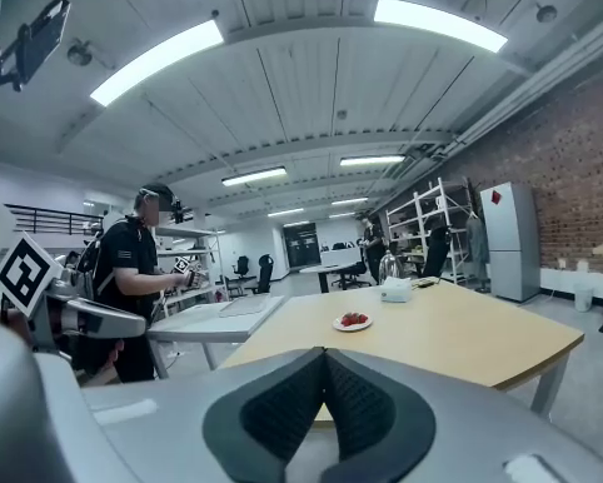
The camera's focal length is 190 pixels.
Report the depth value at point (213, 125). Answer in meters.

That's 2.311 meters.

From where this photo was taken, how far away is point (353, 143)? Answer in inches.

I'd say 111.3 inches.

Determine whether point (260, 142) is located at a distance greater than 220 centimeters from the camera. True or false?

true

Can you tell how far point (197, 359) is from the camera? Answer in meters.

1.946 meters or so.

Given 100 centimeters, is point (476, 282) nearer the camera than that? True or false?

false

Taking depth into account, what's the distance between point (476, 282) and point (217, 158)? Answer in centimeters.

Just about 503.2 centimeters.

